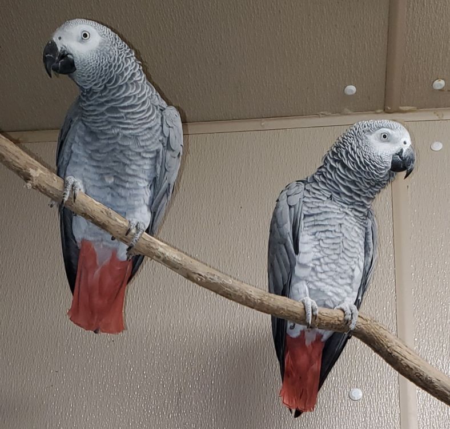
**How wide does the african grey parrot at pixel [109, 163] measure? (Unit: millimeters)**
about 122 mm

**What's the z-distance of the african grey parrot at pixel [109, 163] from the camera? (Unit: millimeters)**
about 919 mm

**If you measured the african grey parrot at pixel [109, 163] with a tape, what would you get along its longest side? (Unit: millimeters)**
about 305 mm

